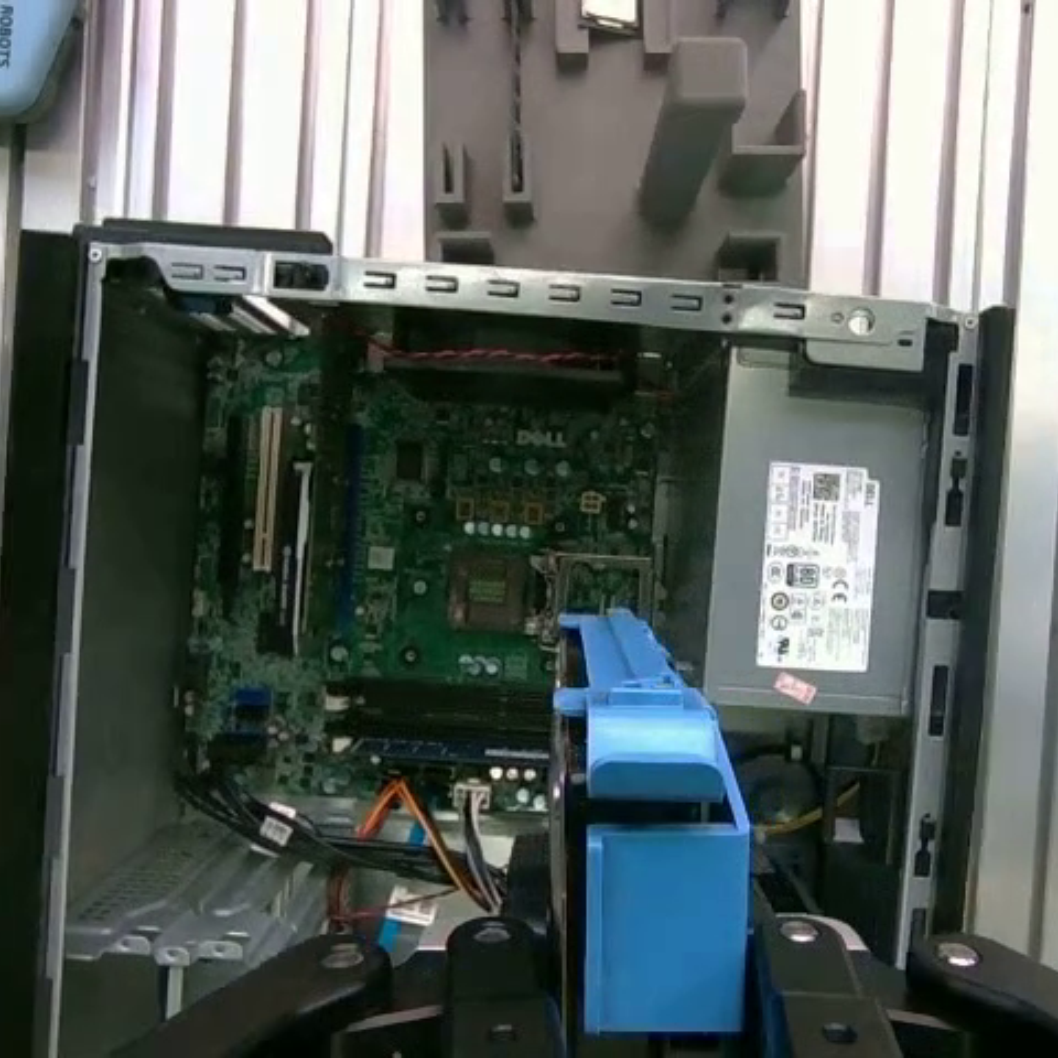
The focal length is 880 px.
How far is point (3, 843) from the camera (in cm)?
31.2
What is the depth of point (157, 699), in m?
0.430
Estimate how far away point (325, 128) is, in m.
0.484
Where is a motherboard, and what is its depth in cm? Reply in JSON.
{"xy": [404, 527], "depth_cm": 47.0}
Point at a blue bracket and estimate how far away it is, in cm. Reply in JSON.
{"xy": [668, 882], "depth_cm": 11.0}
